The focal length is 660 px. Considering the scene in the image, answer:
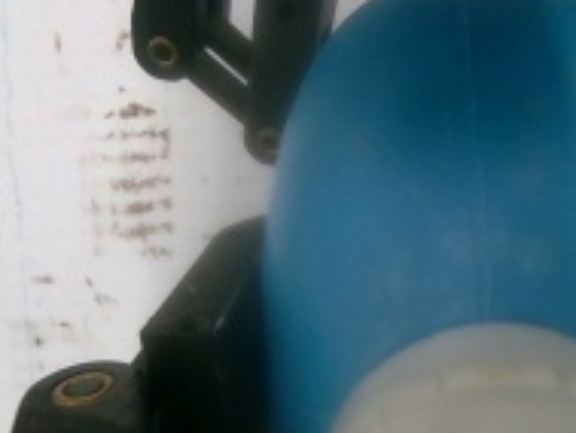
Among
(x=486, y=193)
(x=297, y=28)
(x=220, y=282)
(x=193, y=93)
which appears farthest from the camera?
(x=193, y=93)

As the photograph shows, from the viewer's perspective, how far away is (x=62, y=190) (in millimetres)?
339

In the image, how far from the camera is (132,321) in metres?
0.34

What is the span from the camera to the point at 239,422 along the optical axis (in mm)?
78

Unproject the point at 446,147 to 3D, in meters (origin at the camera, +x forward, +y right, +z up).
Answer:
(0.062, 0.015, 0.007)

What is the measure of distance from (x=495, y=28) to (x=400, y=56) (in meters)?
0.01

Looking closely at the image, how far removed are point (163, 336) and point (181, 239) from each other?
0.26 metres

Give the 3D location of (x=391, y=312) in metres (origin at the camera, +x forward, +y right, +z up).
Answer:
(0.061, 0.010, -0.009)

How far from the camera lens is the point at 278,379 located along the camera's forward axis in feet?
0.24

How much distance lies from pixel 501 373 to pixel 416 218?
0.055 feet

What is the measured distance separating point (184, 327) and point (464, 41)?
0.04 metres

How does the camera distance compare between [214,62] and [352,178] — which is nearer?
[352,178]

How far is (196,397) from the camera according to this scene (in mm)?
74

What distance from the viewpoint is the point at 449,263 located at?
0.06 metres

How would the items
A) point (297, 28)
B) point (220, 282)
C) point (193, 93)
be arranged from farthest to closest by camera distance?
point (193, 93)
point (297, 28)
point (220, 282)

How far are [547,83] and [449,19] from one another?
1.3 cm

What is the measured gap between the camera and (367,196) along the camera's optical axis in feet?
0.21

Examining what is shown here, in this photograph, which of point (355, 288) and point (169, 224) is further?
point (169, 224)

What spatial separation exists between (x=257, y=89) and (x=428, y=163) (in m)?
0.06

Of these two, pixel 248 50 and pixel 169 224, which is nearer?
pixel 248 50

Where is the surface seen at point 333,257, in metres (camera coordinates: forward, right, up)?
(0.066, 0.005, -0.004)

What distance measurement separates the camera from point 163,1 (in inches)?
4.14

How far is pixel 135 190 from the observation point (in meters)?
0.33
